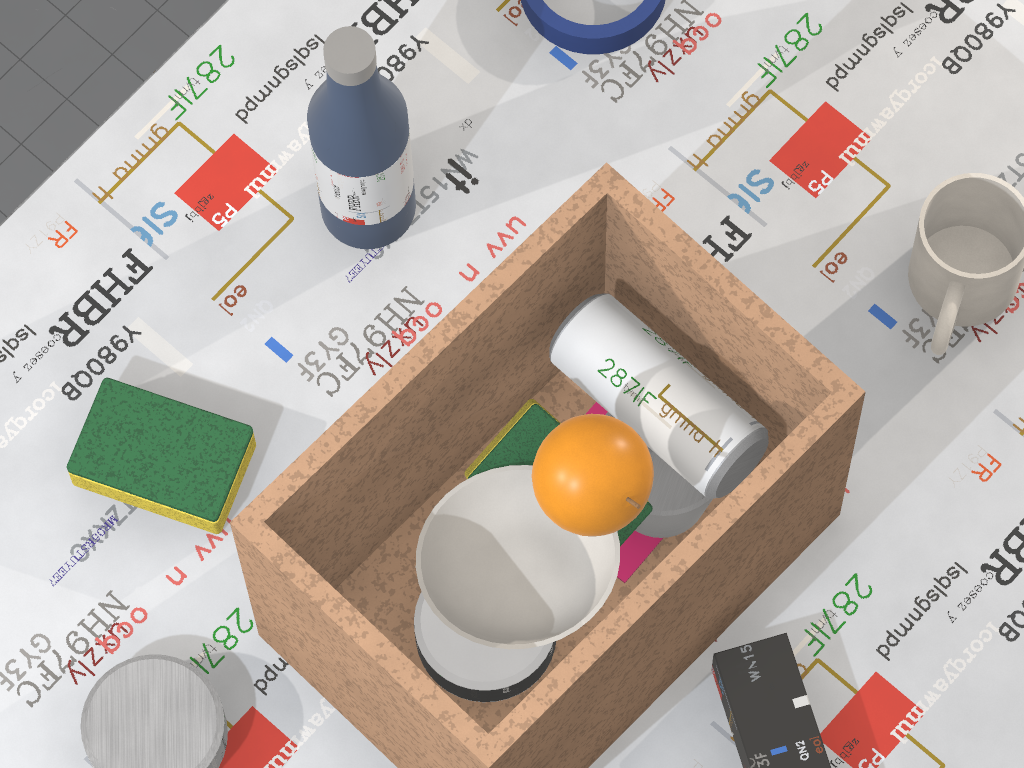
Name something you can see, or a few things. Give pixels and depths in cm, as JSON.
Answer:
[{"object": "bowl", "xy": [510, 564], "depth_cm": 226.7}, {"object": "bottle", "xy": [361, 145], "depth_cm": 233.2}]

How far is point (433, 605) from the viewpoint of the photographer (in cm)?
223.6

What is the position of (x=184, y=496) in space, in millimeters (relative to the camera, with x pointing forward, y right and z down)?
(2385, -198, 68)

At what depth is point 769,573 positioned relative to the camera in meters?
2.365

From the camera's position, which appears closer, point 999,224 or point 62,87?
point 999,224

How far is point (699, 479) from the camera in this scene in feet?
7.494

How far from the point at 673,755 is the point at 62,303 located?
476mm

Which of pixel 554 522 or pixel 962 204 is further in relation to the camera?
pixel 962 204

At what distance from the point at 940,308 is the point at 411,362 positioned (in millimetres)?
391

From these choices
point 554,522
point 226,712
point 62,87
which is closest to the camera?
point 554,522

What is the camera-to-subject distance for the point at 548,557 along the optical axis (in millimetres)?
2267

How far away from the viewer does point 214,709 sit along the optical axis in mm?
2335

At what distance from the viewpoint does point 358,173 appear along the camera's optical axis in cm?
235.9

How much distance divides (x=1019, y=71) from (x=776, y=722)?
0.468 meters

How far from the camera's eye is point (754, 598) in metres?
2.385

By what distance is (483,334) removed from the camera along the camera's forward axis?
7.393ft

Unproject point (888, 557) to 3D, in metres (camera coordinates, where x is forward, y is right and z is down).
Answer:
(2.399, 0.228, 0.105)

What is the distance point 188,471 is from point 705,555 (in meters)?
0.371
